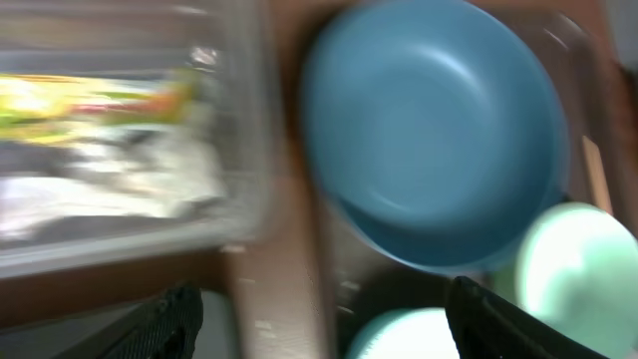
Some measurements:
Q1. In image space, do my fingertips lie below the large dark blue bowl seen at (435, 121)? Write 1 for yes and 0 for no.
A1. 1

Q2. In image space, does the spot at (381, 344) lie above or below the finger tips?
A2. below

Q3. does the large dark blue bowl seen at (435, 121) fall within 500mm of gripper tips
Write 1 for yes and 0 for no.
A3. 1

